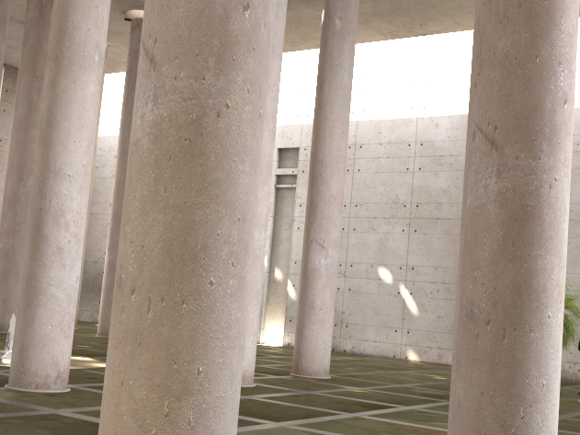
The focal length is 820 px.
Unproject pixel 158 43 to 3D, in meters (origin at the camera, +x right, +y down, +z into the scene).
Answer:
(-0.76, -1.00, 4.70)

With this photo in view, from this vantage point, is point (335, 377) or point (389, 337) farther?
point (389, 337)

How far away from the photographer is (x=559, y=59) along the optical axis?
6094mm

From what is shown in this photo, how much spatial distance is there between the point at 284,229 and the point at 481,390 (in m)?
24.7

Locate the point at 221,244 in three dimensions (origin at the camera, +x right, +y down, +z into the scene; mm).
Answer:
(-382, 150, 4576)

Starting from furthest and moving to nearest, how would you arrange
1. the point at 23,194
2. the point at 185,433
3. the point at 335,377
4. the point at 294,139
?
the point at 294,139 → the point at 23,194 → the point at 335,377 → the point at 185,433

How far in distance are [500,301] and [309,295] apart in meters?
11.5

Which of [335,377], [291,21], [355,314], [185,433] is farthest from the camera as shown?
[355,314]

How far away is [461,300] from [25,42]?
68.5 ft

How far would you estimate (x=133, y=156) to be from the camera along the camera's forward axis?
4721 millimetres

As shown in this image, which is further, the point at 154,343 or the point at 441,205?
the point at 441,205

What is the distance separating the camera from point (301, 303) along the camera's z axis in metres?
17.4

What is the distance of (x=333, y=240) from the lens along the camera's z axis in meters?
17.5

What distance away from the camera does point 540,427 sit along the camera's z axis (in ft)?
19.0

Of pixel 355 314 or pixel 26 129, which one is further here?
pixel 355 314

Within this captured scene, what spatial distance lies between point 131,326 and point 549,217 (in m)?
3.18

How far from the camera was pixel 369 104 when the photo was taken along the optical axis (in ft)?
95.2

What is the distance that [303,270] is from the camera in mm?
17507

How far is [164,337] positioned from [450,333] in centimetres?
2272

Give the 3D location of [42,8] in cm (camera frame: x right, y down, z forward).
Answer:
(-732, -617, 2414)

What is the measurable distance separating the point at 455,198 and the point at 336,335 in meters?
6.29

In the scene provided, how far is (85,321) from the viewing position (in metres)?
35.2

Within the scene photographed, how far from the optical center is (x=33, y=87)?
78.3ft
